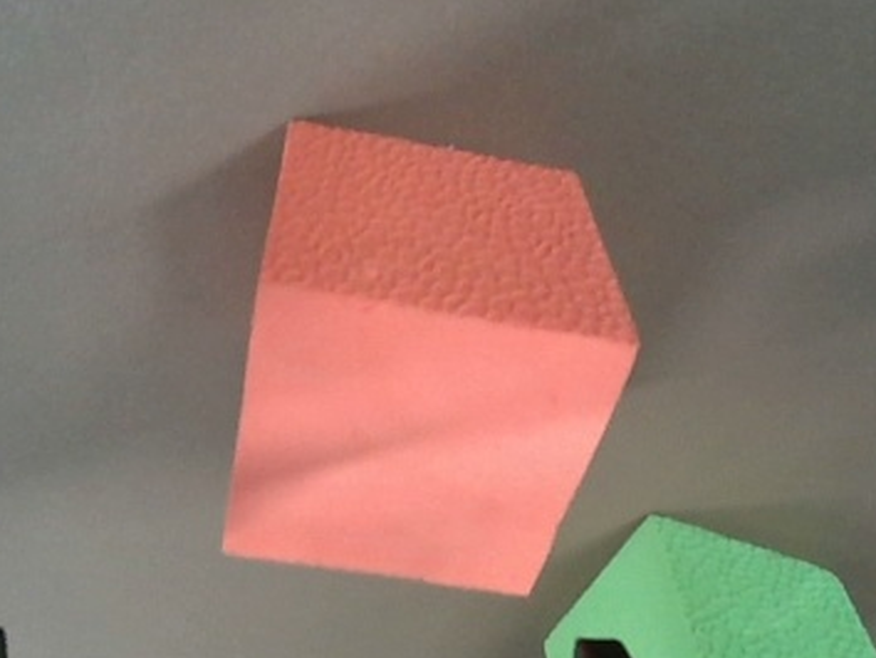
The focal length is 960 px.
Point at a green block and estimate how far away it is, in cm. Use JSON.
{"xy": [753, 651], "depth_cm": 22.5}
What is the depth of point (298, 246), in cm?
15.3
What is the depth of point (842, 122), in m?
0.188
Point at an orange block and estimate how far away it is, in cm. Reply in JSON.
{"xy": [446, 342], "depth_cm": 14.9}
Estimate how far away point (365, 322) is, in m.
0.147
